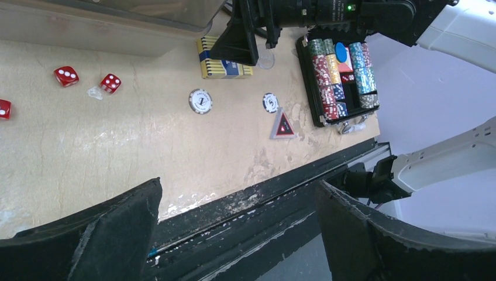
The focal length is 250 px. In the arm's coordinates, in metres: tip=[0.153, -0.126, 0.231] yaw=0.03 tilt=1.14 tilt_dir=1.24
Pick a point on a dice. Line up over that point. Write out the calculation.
Dice: at (66, 75)
Spot straight below the gripper: (135, 184)
Gap right in the image: about -0.088 m
Gap up in the image: about 0.116 m
Image right, in the arm's axes = (cos(yaw), sin(yaw)) = (cos(0.03), sin(0.03)) = (1.000, 0.030)
Image up, in the arm's axes = (-sin(yaw), cos(yaw)) = (-0.030, 1.000)
Move = gap right * image right + gap up * image up = -0.088 * (1.000, 0.030) + 0.116 * (-0.030, 1.000) = (-0.091, 0.113) m
New position = tip + move = (0.153, -0.126) + (-0.091, 0.113) = (0.062, -0.013) m
Distance to move = sqrt((-0.091)^2 + 0.113^2) = 0.145 m
Already lined up (within 0.02 m)? 0.145 >= 0.02, so no
